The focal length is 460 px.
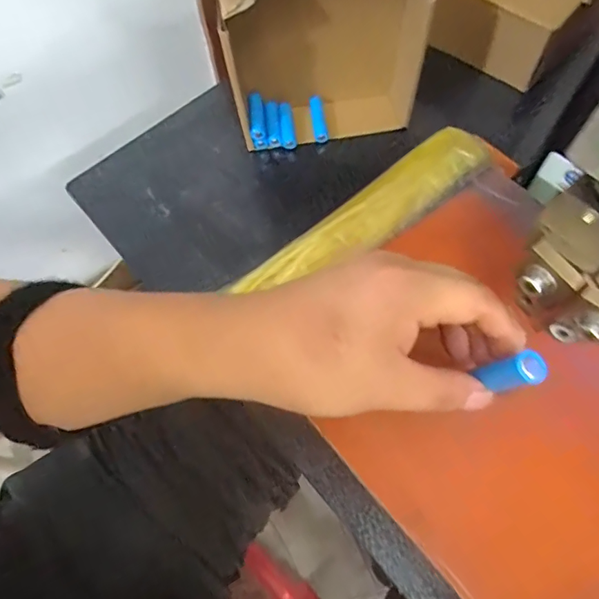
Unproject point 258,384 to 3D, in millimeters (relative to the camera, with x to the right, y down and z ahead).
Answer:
(-19, 39, 209)

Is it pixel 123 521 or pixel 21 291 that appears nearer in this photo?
pixel 21 291

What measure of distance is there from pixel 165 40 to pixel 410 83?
1.741 feet

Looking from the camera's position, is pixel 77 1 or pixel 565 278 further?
pixel 77 1

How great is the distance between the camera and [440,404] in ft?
0.690

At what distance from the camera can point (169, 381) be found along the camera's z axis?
21.2 cm

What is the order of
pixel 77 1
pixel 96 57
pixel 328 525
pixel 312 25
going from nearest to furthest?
1. pixel 312 25
2. pixel 77 1
3. pixel 96 57
4. pixel 328 525

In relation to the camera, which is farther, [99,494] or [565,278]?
[99,494]

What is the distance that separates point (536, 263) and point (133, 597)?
421 mm

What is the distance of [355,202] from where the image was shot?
0.977 feet

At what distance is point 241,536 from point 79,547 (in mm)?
161

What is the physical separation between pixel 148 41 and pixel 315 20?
0.463 meters

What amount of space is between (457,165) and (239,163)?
0.238m

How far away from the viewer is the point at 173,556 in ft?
1.384

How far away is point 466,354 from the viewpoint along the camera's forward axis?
244 millimetres

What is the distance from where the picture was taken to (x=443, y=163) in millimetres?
296

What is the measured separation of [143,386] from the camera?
0.722 ft

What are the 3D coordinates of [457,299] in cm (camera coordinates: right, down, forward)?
(6.7, 0.0, 19.3)

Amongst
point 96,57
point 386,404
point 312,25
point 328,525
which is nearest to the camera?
point 386,404

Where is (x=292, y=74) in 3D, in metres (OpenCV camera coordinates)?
(-0.007, -0.229, 0.465)

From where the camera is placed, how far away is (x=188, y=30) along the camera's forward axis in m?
0.751

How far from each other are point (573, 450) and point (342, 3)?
394mm

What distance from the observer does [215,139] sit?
46.3cm
